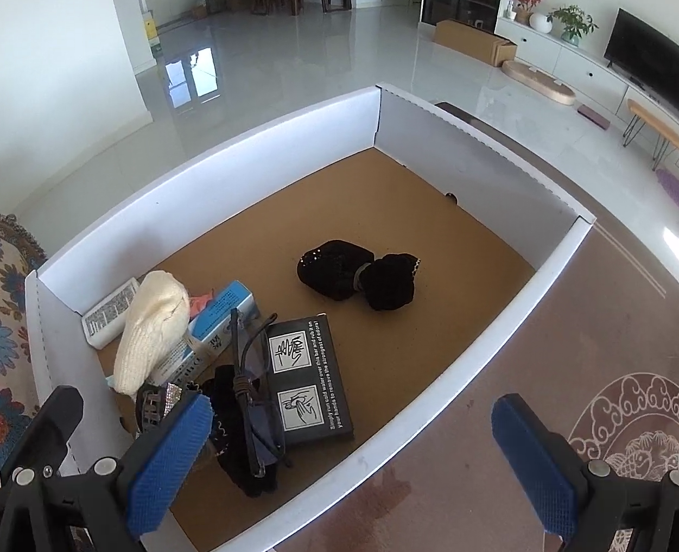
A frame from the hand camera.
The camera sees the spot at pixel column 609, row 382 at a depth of 0.26m.
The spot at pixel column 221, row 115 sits 1.64m from the camera.
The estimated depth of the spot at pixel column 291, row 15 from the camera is 3.03m.
